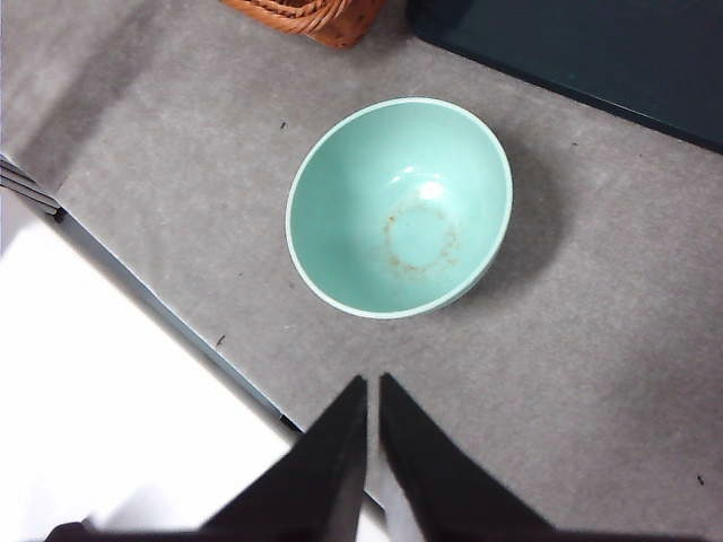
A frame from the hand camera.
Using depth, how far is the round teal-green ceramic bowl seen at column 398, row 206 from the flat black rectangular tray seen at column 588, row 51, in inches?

5.6 in

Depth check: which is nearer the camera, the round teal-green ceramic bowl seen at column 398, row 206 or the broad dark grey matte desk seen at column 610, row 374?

The broad dark grey matte desk

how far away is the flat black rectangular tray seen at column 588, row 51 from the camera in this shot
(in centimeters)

29.9 cm

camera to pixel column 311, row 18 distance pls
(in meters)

0.306 m

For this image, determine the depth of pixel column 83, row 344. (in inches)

14.8 in

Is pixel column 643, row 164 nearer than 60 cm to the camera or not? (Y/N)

Y

